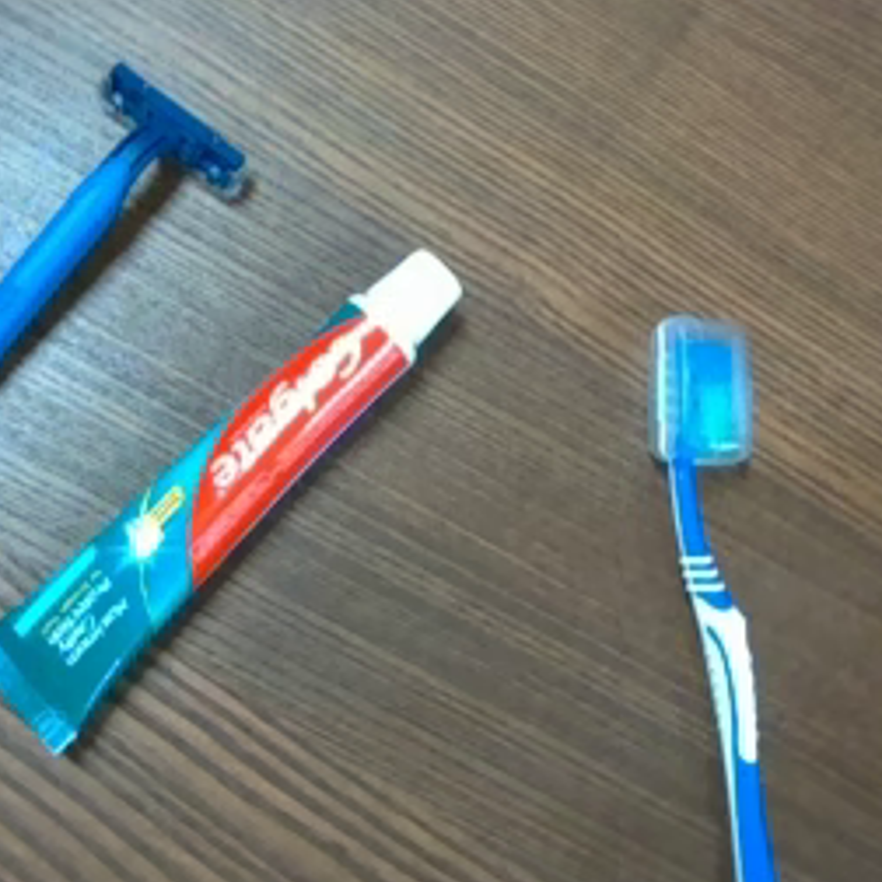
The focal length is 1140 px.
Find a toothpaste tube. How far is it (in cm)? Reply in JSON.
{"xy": [57, 652], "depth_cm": 26.1}
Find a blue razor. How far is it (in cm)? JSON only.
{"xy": [173, 138], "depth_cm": 28.1}
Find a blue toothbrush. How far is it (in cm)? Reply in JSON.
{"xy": [701, 386], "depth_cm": 28.5}
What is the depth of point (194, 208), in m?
0.291
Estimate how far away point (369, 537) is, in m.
0.282
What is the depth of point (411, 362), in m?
0.289
